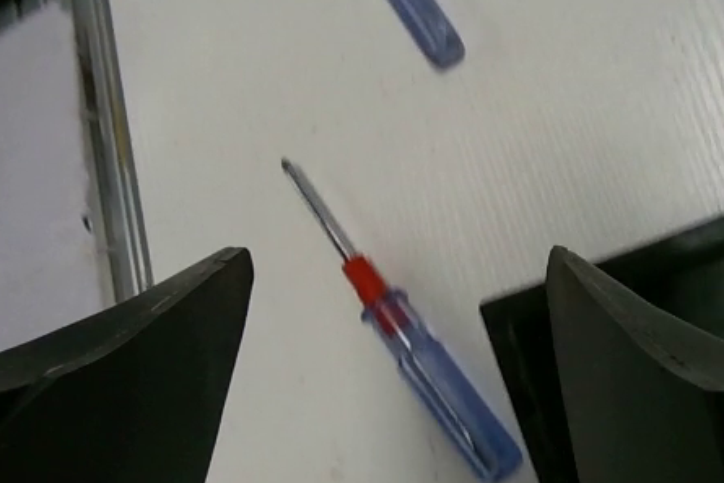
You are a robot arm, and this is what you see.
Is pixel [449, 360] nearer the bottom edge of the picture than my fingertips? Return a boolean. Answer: true
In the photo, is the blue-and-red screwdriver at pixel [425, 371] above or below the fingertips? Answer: below
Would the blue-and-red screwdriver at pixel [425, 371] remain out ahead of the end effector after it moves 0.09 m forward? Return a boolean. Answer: false
